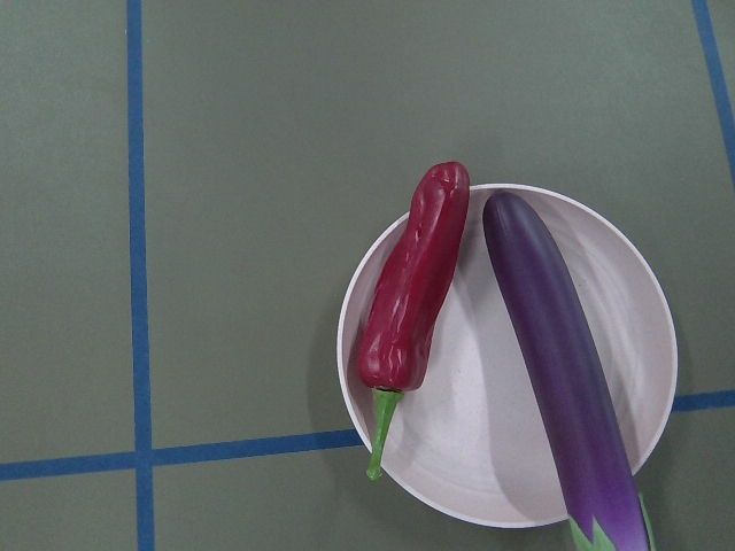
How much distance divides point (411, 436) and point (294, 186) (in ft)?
0.574

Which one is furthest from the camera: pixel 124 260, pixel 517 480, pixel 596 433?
pixel 124 260

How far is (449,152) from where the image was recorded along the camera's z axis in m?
0.355

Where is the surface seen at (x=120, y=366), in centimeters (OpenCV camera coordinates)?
(-15.4, 5.5, 33.1)

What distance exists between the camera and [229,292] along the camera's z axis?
1.111 feet

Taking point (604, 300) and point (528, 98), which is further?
point (528, 98)

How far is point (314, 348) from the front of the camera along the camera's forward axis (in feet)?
1.097

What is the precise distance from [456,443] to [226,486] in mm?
141

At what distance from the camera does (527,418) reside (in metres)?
0.325

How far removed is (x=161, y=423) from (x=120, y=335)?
6.0 cm

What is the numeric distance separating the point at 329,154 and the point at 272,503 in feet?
0.729

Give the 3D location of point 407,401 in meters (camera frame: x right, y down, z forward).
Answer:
(0.024, 0.075, 0.325)

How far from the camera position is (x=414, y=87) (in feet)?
1.188

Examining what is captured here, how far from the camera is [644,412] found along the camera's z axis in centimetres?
31.2

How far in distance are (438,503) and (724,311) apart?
0.222m

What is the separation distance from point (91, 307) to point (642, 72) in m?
0.399

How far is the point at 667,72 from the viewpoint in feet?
1.206

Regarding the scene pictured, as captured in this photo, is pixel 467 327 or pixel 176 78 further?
pixel 176 78

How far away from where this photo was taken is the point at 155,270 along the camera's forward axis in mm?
340

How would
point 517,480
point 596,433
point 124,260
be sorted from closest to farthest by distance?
point 596,433
point 517,480
point 124,260

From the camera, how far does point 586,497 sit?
0.876 feet

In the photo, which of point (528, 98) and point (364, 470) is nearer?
point (364, 470)

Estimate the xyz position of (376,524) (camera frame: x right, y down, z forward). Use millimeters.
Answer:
(5, 147, 319)
